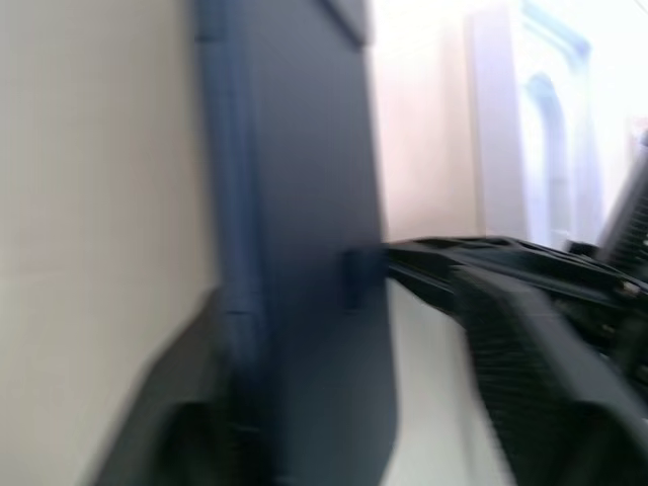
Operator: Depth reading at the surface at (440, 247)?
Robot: 14cm
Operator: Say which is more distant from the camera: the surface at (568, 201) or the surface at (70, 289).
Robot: The surface at (568, 201)
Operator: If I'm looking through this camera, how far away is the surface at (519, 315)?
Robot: 7cm
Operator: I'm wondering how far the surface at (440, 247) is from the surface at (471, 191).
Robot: 7cm
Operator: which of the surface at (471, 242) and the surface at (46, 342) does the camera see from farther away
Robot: The surface at (471, 242)
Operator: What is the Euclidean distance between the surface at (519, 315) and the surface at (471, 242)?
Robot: 8cm
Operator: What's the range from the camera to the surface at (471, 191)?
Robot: 19cm
